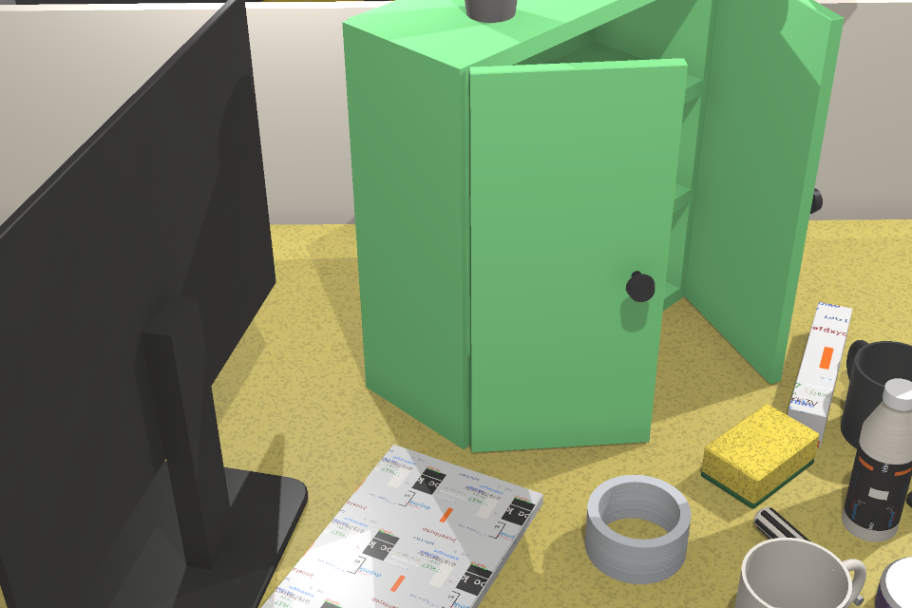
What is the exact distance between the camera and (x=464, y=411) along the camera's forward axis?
129.2 cm

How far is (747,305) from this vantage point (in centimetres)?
140.8

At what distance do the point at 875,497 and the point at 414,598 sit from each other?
0.438 metres

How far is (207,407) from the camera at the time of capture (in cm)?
111.2

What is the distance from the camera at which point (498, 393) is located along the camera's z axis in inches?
50.01

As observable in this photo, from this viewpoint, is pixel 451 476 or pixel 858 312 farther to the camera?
pixel 858 312

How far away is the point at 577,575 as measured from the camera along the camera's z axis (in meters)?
1.176

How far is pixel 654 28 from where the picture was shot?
1.391 metres

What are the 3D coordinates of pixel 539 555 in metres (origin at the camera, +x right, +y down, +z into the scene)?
(0.079, 0.238, 1.197)

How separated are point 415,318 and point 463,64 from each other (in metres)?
0.300

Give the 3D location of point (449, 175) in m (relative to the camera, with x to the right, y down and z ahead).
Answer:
(-0.006, -0.117, 1.145)

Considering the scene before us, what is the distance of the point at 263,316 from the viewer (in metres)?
1.521

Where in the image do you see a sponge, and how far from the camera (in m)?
[759,455], 1.249 m

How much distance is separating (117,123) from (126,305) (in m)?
0.146

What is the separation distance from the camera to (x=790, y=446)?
49.62 inches

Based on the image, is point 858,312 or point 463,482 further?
point 858,312

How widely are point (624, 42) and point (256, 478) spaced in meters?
0.633

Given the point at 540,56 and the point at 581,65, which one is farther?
the point at 540,56
